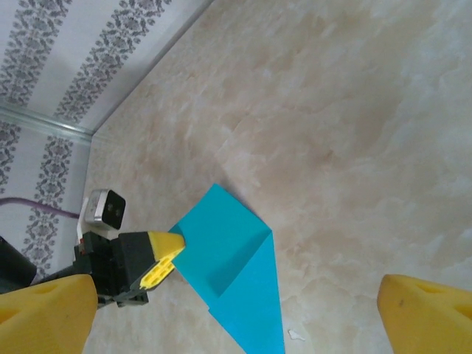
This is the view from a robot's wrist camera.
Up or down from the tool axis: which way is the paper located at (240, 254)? down
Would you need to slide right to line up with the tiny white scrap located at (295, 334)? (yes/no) yes
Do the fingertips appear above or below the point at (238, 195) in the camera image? below
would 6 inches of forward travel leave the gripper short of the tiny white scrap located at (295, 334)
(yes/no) no
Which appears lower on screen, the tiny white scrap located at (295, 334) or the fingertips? the tiny white scrap located at (295, 334)
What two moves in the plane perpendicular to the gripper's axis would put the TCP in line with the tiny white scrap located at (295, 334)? 0.049 metres right / 0.147 metres down
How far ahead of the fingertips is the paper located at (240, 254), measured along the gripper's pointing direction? approx. 0.160 metres
